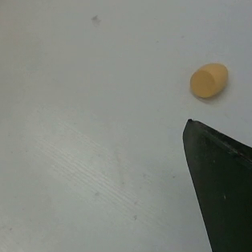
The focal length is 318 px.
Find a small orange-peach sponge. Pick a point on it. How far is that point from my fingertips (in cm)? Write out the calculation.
Where the fingertips would meet: at (87, 126), depth ~ 14.9 cm
Small orange-peach sponge: at (209, 81), depth ~ 40.5 cm
Forward = object depth - fingertip depth = 40.5 - 14.9 = 25.6 cm
Right of the fingertips ~ 15.8 cm
Down from the fingertips ~ -2.2 cm
Total distance = sqrt(forward**2 + right**2 + down**2) = sqrt(25.6**2 + 15.8**2 + (-2.2)**2) = 30.2 cm
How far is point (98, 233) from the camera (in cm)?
36.8
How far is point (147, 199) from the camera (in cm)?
37.9
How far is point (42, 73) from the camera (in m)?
0.48
